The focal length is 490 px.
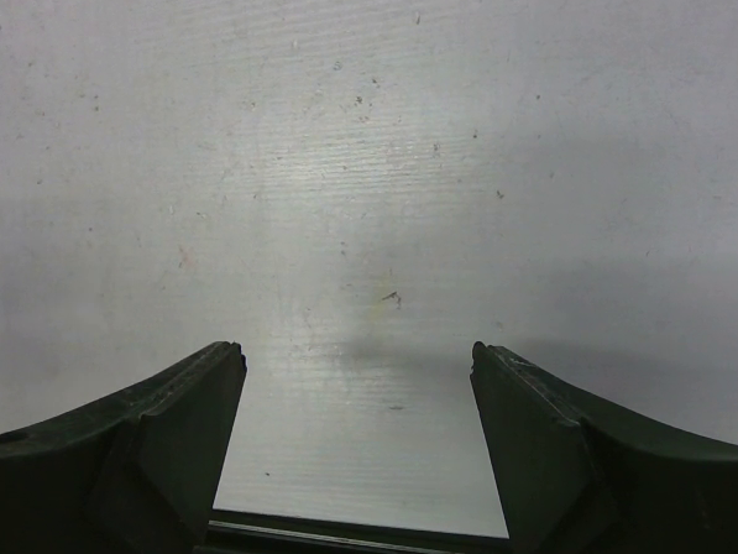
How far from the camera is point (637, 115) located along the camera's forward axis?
0.186 m

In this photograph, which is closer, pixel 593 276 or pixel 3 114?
pixel 593 276

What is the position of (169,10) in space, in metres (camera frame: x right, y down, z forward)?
(-0.093, -0.124, 0.221)

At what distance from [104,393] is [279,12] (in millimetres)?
204

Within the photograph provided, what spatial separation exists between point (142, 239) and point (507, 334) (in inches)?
6.90

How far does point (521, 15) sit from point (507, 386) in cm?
15.2

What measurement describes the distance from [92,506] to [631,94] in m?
0.209

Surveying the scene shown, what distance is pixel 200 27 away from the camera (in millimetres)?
218

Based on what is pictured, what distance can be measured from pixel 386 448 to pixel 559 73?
17.2cm

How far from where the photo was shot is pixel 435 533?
0.710 ft

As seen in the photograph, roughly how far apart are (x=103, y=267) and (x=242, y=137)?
0.322 feet

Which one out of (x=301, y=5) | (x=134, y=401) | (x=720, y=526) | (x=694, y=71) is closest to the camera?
(x=720, y=526)

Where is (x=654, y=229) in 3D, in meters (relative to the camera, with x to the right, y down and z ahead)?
(0.110, -0.018, 0.188)

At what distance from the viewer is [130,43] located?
0.742ft

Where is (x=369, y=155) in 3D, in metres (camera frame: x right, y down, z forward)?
(0.000, -0.052, 0.207)

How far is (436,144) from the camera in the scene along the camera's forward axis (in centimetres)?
20.1

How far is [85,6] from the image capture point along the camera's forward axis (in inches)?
9.04

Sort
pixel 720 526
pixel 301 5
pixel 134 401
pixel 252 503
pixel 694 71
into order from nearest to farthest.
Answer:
1. pixel 720 526
2. pixel 134 401
3. pixel 694 71
4. pixel 301 5
5. pixel 252 503

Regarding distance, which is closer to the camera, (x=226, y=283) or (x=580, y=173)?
(x=580, y=173)

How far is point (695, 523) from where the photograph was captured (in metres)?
0.054

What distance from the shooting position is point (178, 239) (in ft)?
0.753

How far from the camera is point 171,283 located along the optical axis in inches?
9.15

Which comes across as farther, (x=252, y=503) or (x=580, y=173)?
(x=252, y=503)
